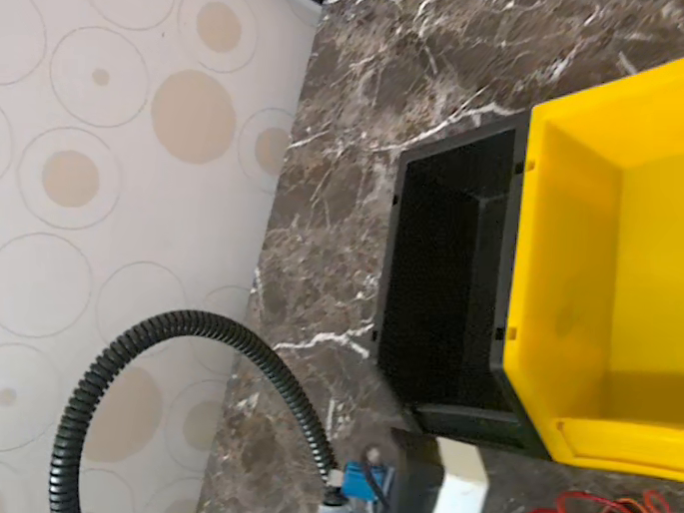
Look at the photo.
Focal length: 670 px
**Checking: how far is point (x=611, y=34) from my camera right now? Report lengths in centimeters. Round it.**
Estimated at 44 centimeters.

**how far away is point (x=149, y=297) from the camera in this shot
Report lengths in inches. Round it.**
32 inches from the camera.

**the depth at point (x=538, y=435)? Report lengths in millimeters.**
355 millimeters, roughly.

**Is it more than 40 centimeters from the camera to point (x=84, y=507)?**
yes

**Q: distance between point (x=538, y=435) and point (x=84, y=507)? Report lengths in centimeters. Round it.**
My estimate is 60 centimeters.

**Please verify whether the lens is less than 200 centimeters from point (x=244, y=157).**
yes

